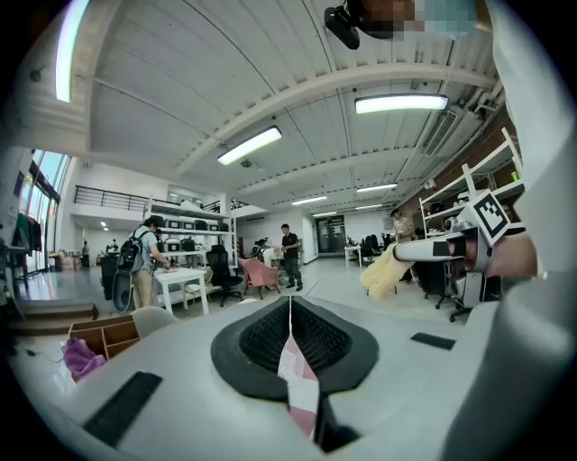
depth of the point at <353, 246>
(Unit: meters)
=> approx. 5.47 m
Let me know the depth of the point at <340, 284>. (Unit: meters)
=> approx. 3.13 m
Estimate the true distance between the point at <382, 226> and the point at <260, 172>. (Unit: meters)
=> approx. 5.47 m
